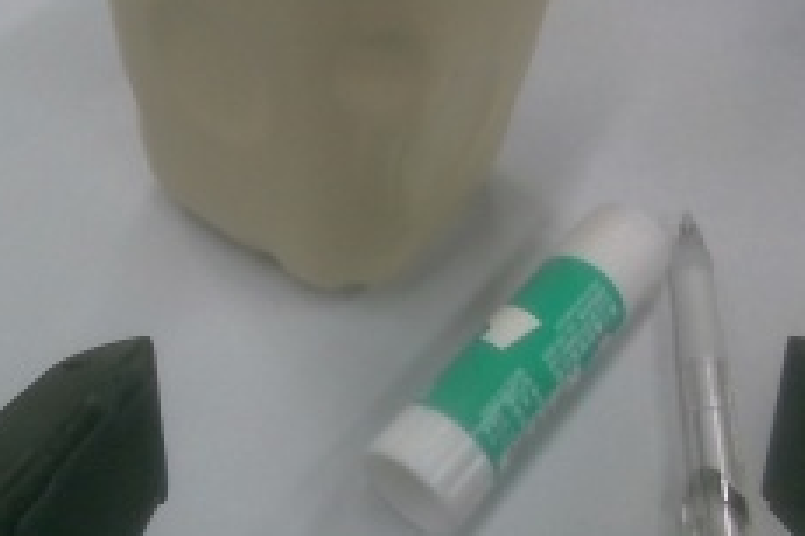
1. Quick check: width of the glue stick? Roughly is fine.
2 centimeters
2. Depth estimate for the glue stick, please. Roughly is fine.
16 centimeters
